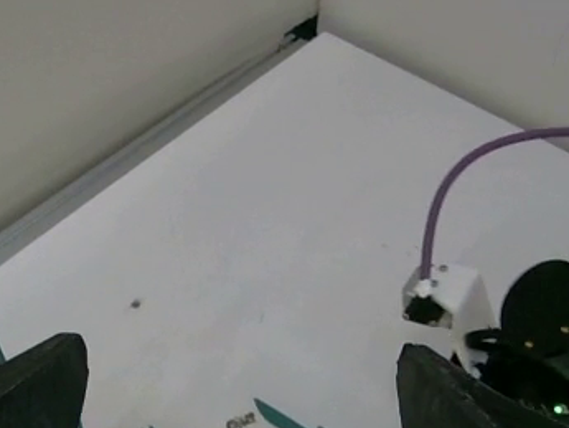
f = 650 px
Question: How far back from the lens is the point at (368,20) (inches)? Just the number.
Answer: 37.9

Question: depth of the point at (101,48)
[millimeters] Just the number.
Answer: 717

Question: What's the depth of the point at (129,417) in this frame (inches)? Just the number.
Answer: 22.7

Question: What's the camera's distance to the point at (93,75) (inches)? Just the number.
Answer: 28.6

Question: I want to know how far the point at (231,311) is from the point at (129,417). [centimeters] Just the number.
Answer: 14.9

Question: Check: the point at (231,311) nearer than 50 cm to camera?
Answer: no

